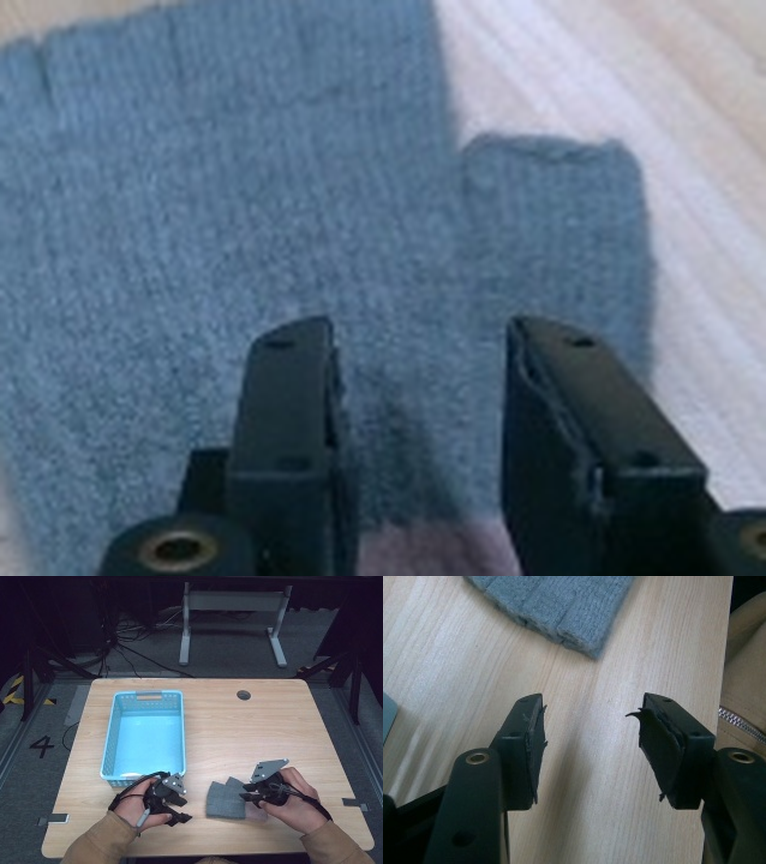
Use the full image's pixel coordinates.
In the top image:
So how far away from us is the glove at pixel (226, 265) in this picture?
=> about 15.0 cm
How far apart, point to point, are the spot at pixel (664, 135) and the glove at pixel (226, 265)?
=> about 8.5 cm
In terms of depth, which comes first from the camera: the spot at pixel (409, 465) or the spot at pixel (473, 123)?
=> the spot at pixel (409, 465)
How far is the spot at pixel (145, 49) from me, looking through this camera?
=> about 16.2 cm
The spot at pixel (447, 218) from the spot at pixel (396, 487), distance?
=> about 4.5 cm
Determine the additional camera distance of the spot at pixel (664, 135) over the spot at pixel (396, 487).
=> about 3.1 cm
what depth is the spot at pixel (447, 218) at
=> about 15.9 cm
From this vantage point, how far off is the spot at pixel (183, 240)?
=> about 15.1 cm
